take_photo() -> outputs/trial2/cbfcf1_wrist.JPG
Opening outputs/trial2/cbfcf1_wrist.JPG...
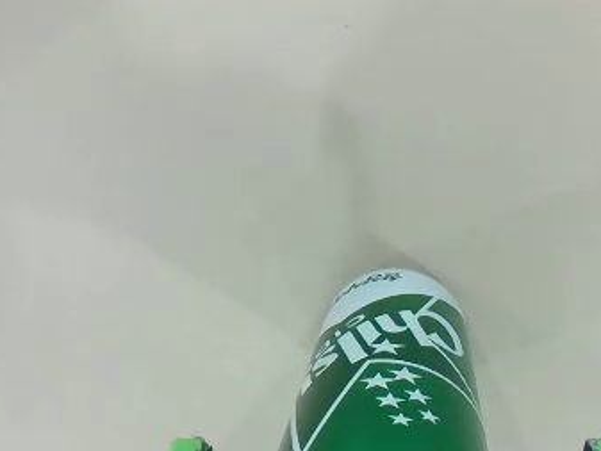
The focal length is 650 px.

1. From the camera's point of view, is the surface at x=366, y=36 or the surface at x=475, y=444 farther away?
The surface at x=366, y=36 is farther.
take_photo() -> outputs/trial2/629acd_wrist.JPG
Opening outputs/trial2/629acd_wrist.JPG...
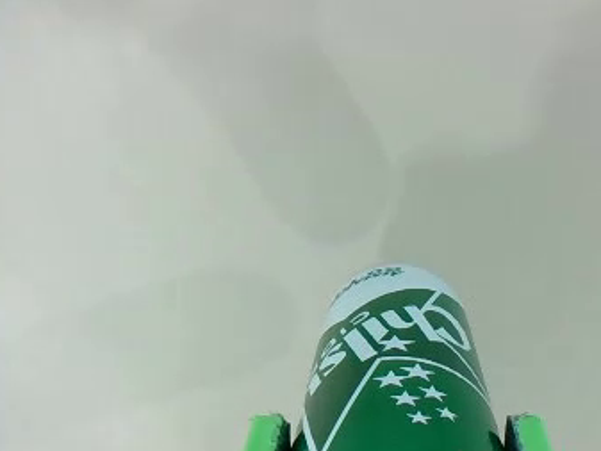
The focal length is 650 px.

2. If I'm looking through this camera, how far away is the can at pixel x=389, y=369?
Approximately 13.0 cm.
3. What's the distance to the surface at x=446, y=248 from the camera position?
Close to 28.4 cm.
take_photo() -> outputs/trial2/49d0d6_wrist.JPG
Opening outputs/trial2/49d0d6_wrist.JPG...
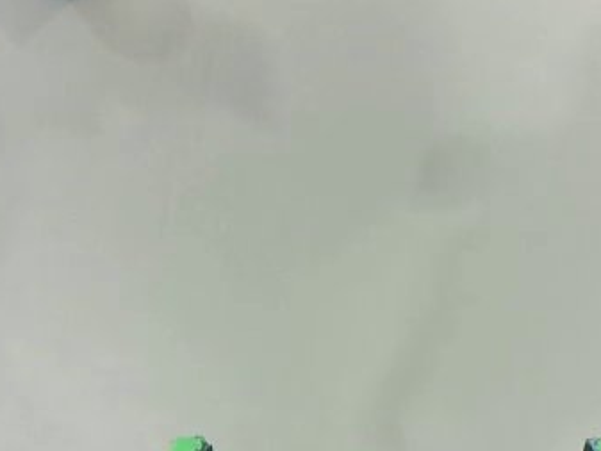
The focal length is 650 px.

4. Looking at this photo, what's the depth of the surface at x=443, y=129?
It's roughly 33.0 cm from the lens.
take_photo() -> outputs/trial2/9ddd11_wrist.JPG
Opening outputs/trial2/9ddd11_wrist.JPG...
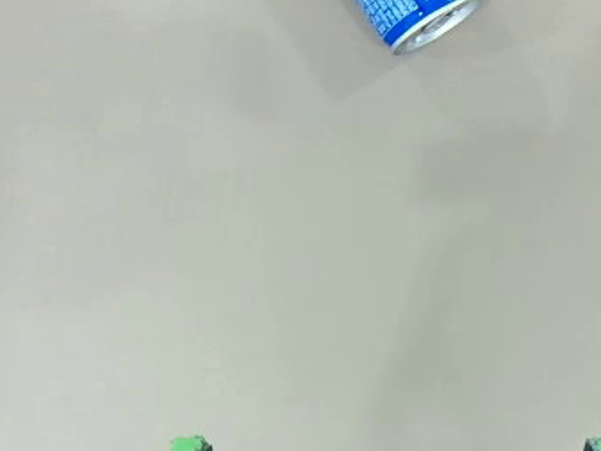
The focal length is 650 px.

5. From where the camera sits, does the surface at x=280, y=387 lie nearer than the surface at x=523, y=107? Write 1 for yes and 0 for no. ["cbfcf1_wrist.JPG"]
0
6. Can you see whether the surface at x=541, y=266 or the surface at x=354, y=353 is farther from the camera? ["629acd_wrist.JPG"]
The surface at x=541, y=266 is further.
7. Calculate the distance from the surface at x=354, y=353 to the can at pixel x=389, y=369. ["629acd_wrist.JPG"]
About 1.3 cm.
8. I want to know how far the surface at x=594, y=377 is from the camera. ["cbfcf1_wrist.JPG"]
It's about 23.0 cm away.
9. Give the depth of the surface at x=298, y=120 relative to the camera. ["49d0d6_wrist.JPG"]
The surface at x=298, y=120 sits about 33.7 cm away.
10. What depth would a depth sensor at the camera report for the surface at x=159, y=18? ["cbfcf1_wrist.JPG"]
Estimated at 22.6 cm.
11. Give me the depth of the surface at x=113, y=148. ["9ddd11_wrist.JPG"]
Approximately 34.7 cm.
